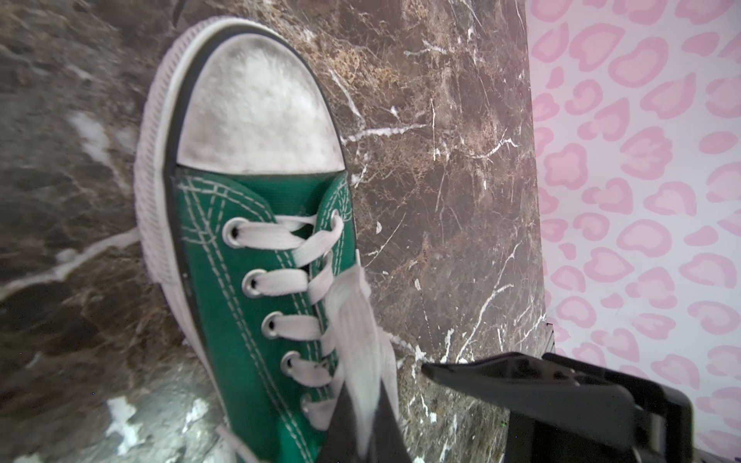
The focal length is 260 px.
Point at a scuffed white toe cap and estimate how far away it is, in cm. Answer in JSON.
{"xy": [258, 126], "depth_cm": 9.0}
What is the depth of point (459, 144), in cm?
29.2
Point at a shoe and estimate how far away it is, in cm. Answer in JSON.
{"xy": [243, 191], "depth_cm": 8.6}
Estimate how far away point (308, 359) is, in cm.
10.1
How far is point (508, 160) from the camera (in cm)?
41.6
